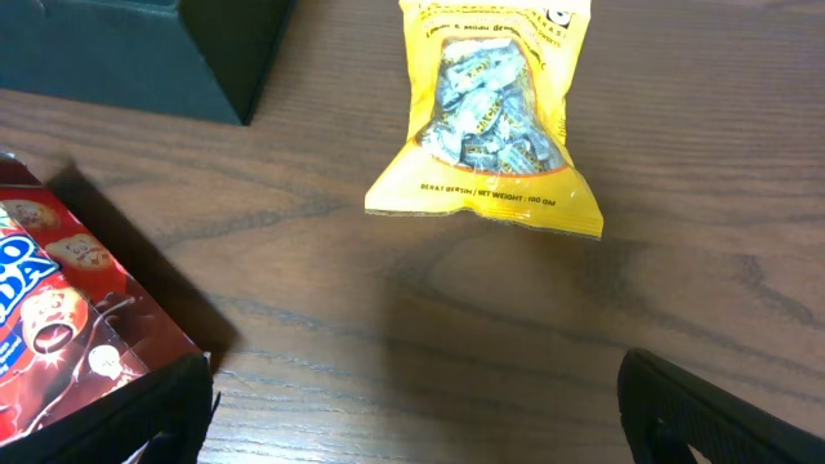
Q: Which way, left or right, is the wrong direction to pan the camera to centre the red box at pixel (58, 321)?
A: right
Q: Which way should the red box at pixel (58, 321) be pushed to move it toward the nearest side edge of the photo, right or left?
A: left
